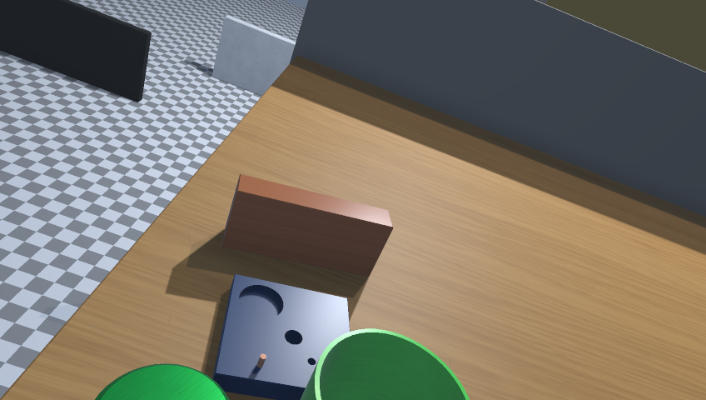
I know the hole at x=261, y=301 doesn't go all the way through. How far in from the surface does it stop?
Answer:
7 millimeters.
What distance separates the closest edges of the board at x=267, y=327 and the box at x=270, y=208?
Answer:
53 millimeters.
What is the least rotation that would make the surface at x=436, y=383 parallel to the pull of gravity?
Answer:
0 deg.
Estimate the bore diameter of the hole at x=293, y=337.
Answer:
15 millimeters.
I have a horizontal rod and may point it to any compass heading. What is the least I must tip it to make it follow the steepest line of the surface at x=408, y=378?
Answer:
89 deg.
